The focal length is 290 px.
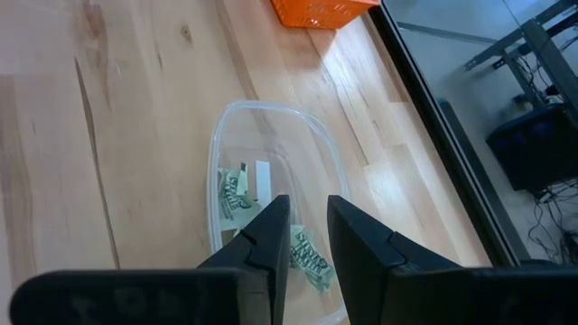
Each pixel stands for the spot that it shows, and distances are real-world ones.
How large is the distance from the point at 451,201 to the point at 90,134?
358 mm

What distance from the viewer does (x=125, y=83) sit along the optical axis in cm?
21.1

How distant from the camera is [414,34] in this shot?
2361mm

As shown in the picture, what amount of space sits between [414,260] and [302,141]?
21.0 centimetres

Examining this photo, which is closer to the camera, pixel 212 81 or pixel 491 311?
pixel 491 311

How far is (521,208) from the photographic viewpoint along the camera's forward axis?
2.077 meters

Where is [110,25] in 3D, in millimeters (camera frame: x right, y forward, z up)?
(-135, 222, 103)

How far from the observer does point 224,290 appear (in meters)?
0.036

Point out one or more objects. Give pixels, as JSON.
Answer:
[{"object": "clear plastic tub", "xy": [273, 179]}]

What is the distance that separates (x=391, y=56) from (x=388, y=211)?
0.226m

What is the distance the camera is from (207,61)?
0.828 ft

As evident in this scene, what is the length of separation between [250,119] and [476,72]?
301.9cm

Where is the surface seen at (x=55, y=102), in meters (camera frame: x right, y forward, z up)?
(-0.147, 0.184, 0.037)

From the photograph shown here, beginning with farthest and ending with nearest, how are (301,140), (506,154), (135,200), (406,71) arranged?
(506,154) > (406,71) > (301,140) > (135,200)

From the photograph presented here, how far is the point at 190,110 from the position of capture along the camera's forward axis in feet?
0.746

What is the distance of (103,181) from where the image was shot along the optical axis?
0.592 feet

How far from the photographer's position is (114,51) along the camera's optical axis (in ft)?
0.707

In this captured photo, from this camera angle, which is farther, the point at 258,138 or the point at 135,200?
the point at 258,138
